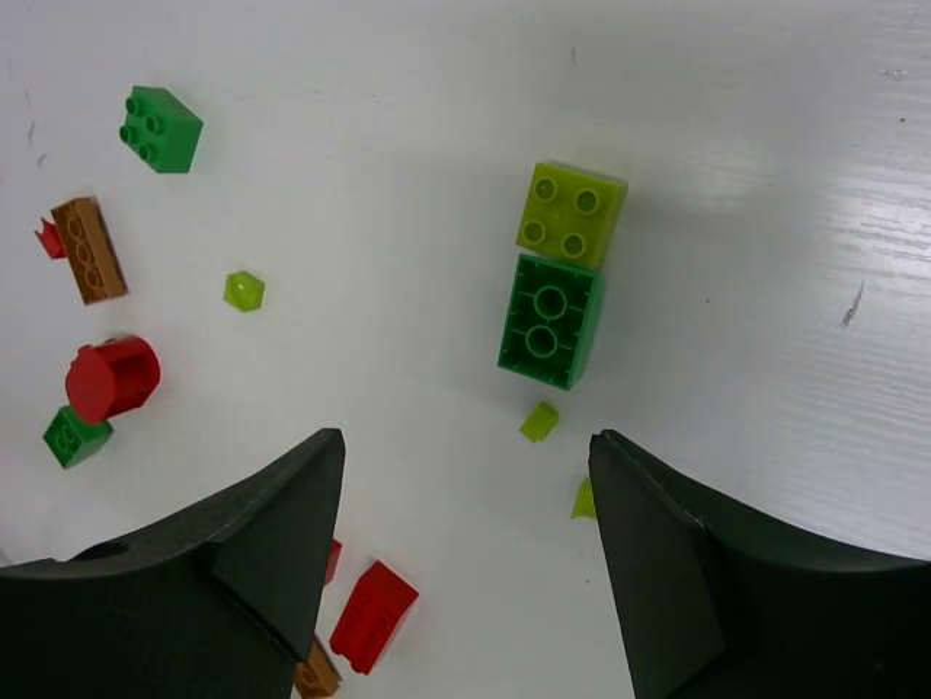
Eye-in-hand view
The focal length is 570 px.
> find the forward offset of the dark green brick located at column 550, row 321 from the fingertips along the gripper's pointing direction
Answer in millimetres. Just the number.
76
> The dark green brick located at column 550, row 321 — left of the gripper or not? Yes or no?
No.
